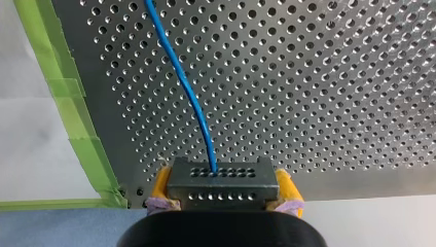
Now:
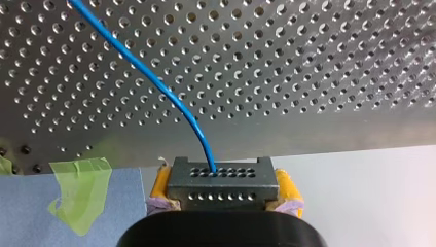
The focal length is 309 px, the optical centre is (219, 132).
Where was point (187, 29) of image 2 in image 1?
[270, 118]
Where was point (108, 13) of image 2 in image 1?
[215, 109]
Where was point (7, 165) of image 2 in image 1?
[124, 202]
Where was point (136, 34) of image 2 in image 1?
[232, 121]
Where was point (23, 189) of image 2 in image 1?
[119, 214]
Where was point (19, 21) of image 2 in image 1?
[155, 114]
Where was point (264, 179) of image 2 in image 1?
on the gripper
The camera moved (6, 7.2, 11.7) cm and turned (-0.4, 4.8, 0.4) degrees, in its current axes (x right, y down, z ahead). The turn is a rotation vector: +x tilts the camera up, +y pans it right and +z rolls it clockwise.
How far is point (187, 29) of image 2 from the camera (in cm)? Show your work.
In image 1: (270, 118)
Lens distortion: small
Corrected for the turn = (270, 118) rotated by (0.4, -4.8, -0.4) degrees = (244, 116)
Shift in y = 116 - 29 = 87 px
Pixels from centre = 116 - 132 = -16 px
Depth = (focal length * move down - pixels from centre * move ahead) / shift = (309 * 7.2 - (-16) * 11.7) / 87 = (2224.8 - (-187.2)) / 87 = 2412 / 87 = 27.7 cm
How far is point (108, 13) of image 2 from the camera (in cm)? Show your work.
In image 1: (215, 109)
Lens distortion: small
Corrected for the turn = (215, 109) rotated by (0.4, -4.8, -0.4) degrees = (189, 107)
Shift in y = 107 - 13 = 94 px
Pixels from centre = 107 - 132 = -25 px
Depth = (focal length * move down - pixels from centre * move ahead) / shift = (309 * 7.2 - (-25) * 11.7) / 94 = (2224.8 - (-292.5)) / 94 = 2517.3 / 94 = 26.8 cm
